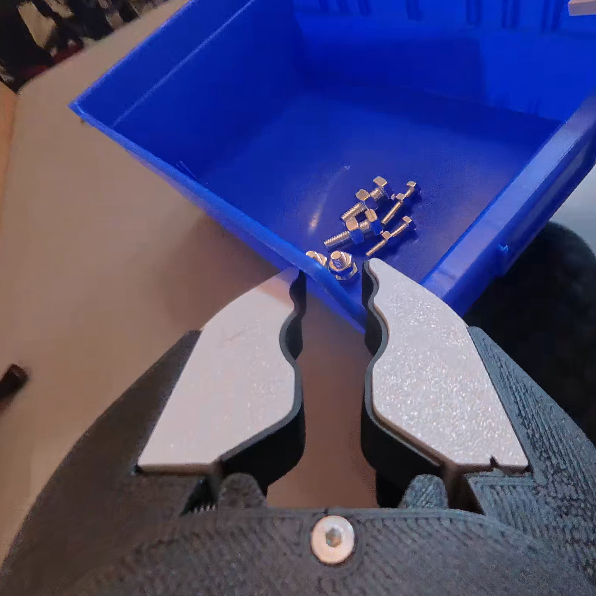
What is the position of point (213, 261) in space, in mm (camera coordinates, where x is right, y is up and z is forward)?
(-74, 34, 338)

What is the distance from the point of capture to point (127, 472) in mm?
66

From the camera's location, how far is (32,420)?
1.118 ft

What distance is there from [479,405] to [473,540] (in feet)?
0.09

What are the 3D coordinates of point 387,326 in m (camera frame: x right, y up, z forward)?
(0.024, -0.007, 0.093)

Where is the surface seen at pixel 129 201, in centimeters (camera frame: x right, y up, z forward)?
(-18.0, 10.6, 41.6)

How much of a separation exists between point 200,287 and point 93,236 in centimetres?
16.7

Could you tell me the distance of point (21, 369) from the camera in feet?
1.21

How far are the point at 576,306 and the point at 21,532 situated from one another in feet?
0.80

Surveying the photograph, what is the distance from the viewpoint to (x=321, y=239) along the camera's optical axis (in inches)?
9.62

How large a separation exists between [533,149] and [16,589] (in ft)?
0.89

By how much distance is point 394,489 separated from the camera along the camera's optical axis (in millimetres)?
207

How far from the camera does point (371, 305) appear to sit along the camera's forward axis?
0.331 ft

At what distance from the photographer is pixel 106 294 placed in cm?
37.2

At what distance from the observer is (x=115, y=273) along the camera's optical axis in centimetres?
37.8

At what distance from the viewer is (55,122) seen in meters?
0.55
